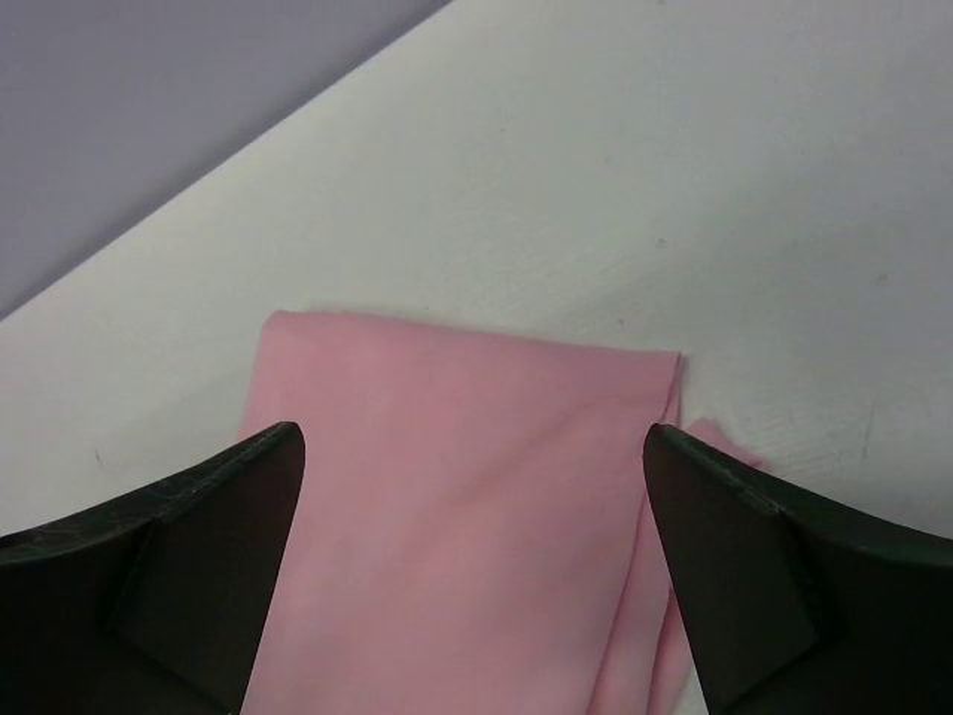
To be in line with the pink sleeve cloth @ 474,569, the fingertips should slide 0.3 cm right.
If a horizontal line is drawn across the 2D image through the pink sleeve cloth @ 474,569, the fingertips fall above it.
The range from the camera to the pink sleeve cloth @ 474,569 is 26.5 cm.
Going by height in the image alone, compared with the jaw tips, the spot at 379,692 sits lower.
